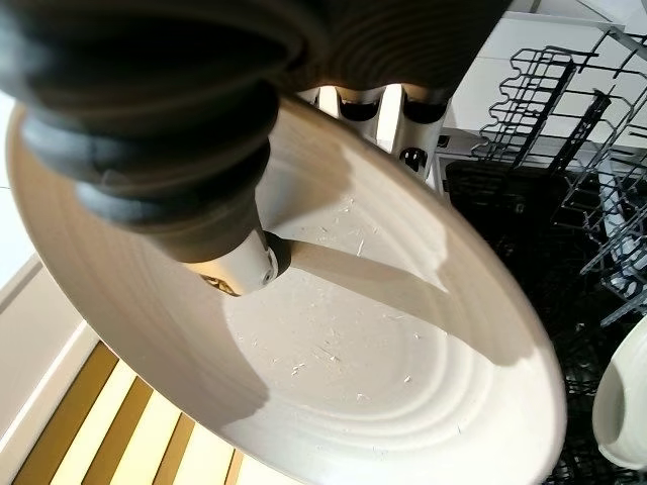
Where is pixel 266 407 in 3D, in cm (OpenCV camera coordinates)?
(-2.5, 8.9, 19.1)

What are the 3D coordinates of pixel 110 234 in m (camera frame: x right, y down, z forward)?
(-0.084, -0.010, 0.137)

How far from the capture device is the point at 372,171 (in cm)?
6.9

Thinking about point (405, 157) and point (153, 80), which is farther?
point (405, 157)

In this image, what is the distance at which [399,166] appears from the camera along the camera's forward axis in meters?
0.067

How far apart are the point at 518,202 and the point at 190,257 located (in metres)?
0.610

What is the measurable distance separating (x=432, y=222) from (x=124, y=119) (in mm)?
60

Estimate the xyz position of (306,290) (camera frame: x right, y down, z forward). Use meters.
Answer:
(-0.001, 0.014, 0.138)

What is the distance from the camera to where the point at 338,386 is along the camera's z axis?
16.5 cm

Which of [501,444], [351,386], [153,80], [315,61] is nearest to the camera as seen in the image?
[153,80]

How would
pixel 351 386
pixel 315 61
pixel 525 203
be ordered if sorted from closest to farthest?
pixel 315 61, pixel 351 386, pixel 525 203

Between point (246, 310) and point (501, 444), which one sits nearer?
point (501, 444)

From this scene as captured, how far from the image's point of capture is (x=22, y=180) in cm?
10.8

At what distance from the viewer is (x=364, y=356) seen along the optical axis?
146 mm

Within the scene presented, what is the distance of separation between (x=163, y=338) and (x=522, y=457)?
16.8cm

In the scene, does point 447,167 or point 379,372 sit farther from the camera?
point 447,167

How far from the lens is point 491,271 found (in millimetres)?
72

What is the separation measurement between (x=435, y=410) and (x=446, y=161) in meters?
0.532

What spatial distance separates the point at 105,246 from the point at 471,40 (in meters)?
0.148

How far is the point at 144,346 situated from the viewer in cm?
17.8

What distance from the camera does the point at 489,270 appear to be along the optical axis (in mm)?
72

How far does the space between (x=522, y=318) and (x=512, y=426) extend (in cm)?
5.0

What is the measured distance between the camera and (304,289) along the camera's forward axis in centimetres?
13.8
